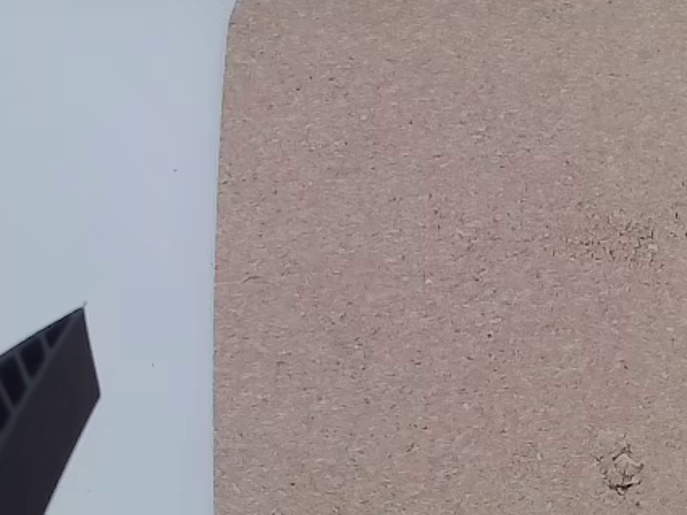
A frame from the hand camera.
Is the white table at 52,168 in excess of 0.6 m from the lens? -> no
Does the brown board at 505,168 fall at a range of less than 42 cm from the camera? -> yes
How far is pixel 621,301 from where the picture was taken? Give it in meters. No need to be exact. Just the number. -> 0.26
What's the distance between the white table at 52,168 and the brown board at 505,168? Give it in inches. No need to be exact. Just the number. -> 6
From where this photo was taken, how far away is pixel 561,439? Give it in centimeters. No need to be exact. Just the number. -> 25
